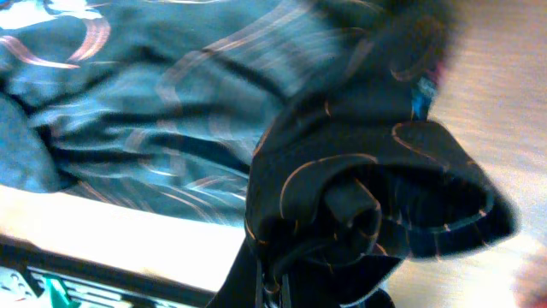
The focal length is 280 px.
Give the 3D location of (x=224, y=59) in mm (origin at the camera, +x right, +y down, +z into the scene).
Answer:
(-27, -55, 163)

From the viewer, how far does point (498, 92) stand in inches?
5.83

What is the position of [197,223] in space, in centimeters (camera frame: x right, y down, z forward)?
(-6.7, 6.5, 25.4)

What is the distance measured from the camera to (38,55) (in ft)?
0.595

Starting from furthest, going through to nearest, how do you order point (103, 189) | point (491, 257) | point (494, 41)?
point (103, 189), point (491, 257), point (494, 41)

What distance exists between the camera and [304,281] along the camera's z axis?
0.063 m

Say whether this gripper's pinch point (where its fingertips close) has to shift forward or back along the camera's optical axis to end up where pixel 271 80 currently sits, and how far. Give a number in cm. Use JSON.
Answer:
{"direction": "forward", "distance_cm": 6.8}

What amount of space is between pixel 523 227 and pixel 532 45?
0.125 metres

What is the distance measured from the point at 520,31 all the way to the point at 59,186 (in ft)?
1.106

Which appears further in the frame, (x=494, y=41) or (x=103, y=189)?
(x=103, y=189)

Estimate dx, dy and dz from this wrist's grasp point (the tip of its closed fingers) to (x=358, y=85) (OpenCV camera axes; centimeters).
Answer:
(4.6, -7.0, 4.9)

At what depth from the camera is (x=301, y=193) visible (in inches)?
3.10

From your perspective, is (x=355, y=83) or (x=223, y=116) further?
(x=223, y=116)

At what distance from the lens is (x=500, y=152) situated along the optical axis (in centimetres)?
16.5

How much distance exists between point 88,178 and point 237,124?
0.507 feet

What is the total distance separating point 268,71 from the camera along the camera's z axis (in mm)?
160

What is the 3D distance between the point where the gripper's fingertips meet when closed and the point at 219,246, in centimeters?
18.5

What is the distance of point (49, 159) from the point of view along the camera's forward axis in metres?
0.225

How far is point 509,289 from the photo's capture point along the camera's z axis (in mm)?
220

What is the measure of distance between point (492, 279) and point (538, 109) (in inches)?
5.72

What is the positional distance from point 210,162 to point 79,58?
0.357 ft

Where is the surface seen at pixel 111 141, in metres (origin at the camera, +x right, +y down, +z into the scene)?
(-0.122, -0.009, 0.211)

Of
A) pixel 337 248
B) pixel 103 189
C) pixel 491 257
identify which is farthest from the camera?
pixel 103 189

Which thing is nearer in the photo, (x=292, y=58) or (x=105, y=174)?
(x=292, y=58)

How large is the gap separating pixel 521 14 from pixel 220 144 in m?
0.176

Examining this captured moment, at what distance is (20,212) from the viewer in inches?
12.20

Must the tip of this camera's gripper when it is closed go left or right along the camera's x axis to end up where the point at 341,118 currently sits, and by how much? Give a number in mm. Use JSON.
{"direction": "right", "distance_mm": 33}
